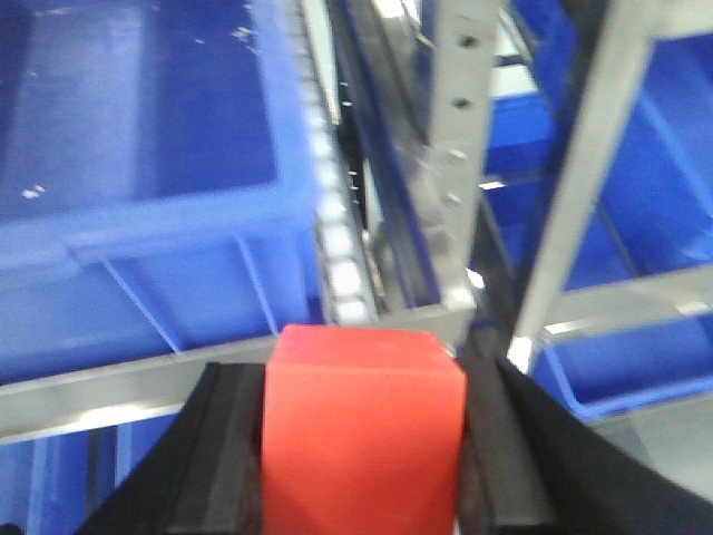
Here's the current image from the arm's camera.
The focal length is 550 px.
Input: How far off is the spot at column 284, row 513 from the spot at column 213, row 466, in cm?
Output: 2.0 cm.
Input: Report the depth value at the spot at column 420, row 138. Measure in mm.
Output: 487 mm.
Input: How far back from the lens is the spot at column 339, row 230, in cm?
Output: 49.6 cm.
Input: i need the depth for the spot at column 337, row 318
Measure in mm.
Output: 436 mm.
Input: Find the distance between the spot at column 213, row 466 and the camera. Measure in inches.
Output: 3.2 in.
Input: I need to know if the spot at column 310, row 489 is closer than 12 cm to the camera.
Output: Yep.
